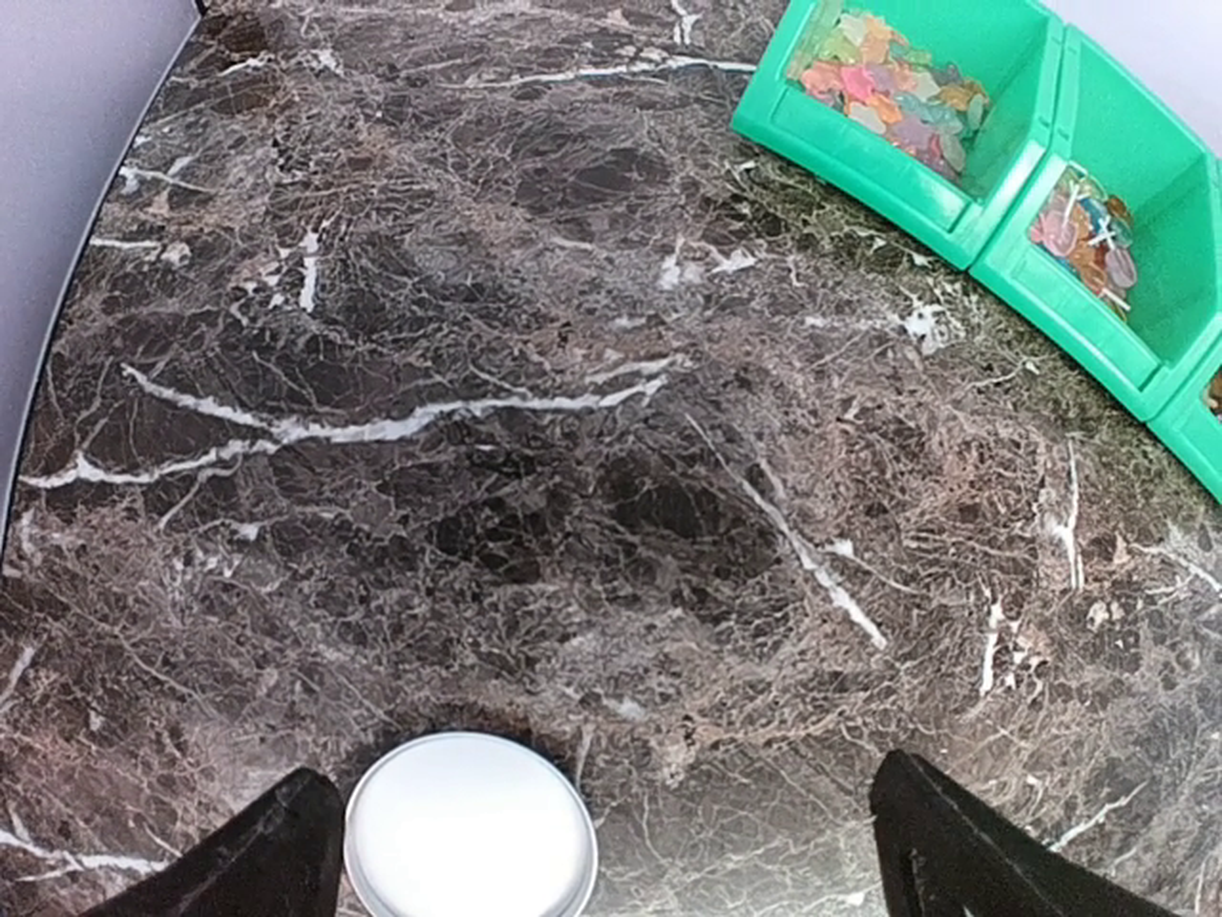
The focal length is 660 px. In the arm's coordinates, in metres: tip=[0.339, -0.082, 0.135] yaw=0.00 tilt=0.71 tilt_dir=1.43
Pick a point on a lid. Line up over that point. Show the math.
Lid: pixel (468, 826)
Spot straight below the gripper: (568, 724)
Gap right in the picture: about -0.035 m
Gap up in the picture: about -0.036 m
Picture right, in the arm's axes = (cos(yaw), sin(yaw)) = (cos(0.00), sin(0.00)) = (1.000, 0.000)
Picture up, in the arm's axes = (-sin(yaw), cos(yaw)) = (0.000, 1.000)
Move = gap right * picture right + gap up * picture up = -0.035 * (1.000, 0.000) + (-0.036) * (0.000, 1.000) = (-0.035, -0.036) m
New position = tip + move = (0.339, -0.082) + (-0.035, -0.036) = (0.304, -0.118) m
Distance to move = sqrt((-0.035)^2 + (-0.036)^2) = 0.050 m
Lined up to begin with (within 0.02 m)? 0.050 >= 0.02, so no
